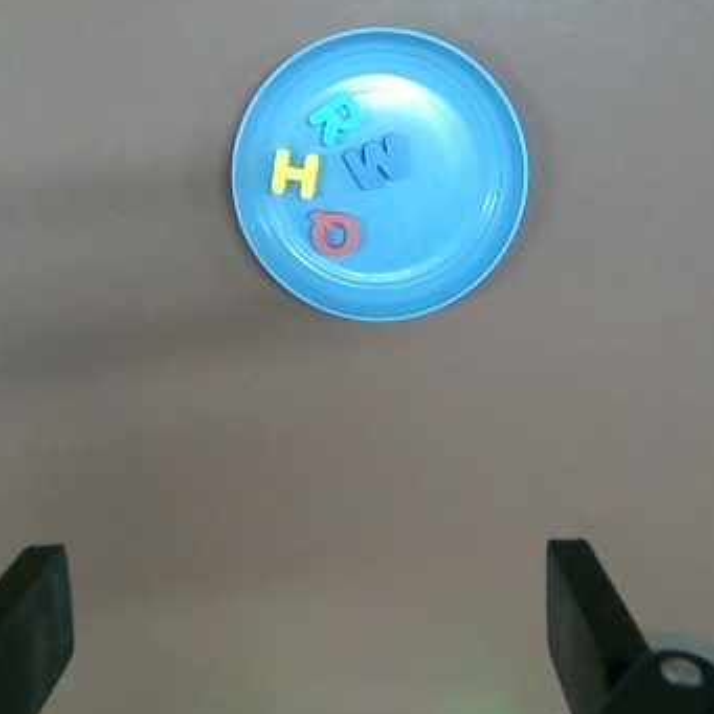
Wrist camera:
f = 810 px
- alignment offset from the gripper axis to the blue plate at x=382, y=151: Right: 2.6 cm, up: 8.7 cm
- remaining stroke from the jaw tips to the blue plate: 39.8 cm
